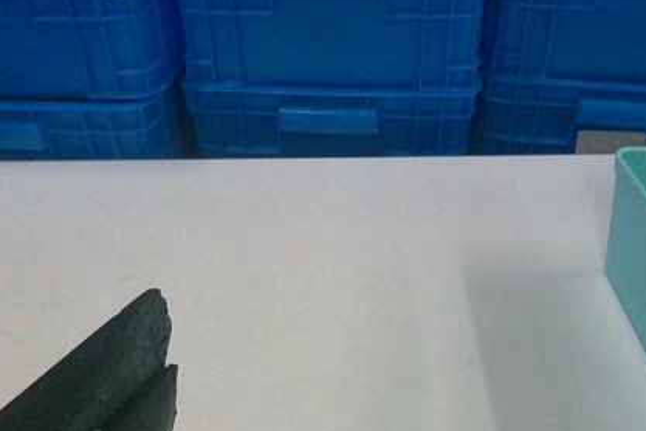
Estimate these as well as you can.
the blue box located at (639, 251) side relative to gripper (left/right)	right
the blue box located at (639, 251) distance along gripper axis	9.7 in
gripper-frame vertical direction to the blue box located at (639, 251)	down
